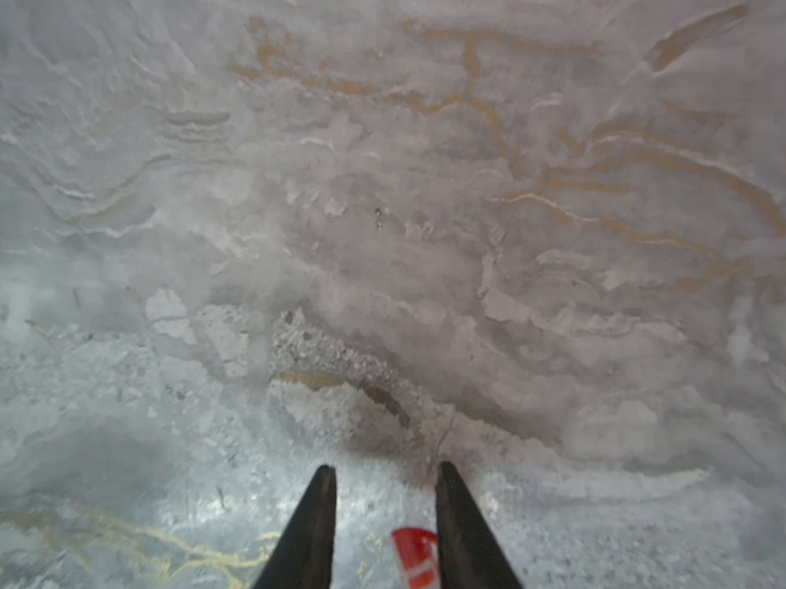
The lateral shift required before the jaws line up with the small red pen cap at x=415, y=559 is seven millimetres right.
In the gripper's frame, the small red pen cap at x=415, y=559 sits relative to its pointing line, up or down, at twenty-seven millimetres down.
